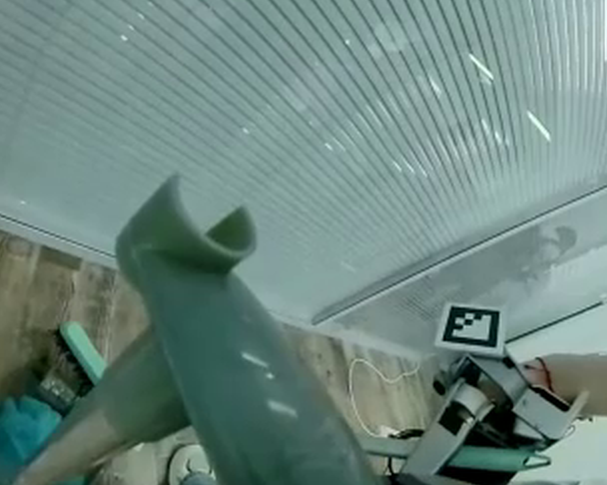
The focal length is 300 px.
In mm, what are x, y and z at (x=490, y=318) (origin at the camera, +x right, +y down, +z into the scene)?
(179, 66, 247)

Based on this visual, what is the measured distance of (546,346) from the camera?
2.149m

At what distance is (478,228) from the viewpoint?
91.2cm

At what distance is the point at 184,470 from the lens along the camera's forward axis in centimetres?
55.1

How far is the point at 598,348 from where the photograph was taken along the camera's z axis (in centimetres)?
185.1

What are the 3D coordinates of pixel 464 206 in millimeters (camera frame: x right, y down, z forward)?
(462, -127, 827)

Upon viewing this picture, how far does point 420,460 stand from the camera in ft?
0.608

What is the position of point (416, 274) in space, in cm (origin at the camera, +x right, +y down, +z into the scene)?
(39.8, 10.2, 102.4)

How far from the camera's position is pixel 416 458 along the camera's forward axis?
0.188m

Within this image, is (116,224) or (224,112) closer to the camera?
(224,112)

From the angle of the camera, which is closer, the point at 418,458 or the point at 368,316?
the point at 418,458

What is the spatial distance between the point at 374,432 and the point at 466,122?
1.296m

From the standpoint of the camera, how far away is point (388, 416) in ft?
4.451

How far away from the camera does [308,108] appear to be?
585mm

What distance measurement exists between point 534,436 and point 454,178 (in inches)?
27.54

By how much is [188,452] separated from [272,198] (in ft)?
2.056

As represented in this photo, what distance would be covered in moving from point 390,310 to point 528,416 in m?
1.164

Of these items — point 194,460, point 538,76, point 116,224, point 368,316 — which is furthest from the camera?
point 368,316

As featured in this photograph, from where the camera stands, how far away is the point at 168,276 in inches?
3.41

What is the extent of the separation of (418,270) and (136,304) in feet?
2.892

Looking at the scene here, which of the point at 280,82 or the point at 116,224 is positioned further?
the point at 116,224

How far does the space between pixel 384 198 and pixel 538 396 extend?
65.4cm

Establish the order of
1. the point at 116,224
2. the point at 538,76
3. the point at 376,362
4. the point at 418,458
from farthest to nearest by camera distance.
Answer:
the point at 376,362, the point at 116,224, the point at 538,76, the point at 418,458
